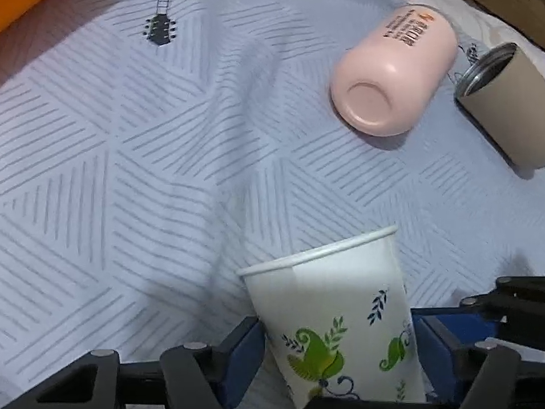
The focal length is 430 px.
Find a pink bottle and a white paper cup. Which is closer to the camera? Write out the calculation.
Pink bottle: at (382, 88), depth ≈ 22.3 cm
White paper cup: at (334, 313), depth ≈ 13.7 cm
Compare the depths: 13.7 < 22.3
Closer: white paper cup
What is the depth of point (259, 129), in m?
0.213
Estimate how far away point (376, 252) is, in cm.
14.3
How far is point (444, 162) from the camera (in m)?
0.305
